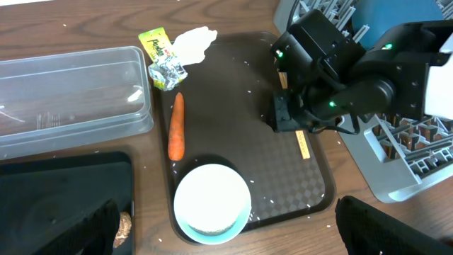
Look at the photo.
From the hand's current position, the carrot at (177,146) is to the left.
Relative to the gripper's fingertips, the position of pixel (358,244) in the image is lower.
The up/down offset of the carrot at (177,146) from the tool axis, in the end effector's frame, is 135 mm down.
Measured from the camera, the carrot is 405 mm away.
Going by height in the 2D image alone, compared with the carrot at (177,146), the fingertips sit lower.
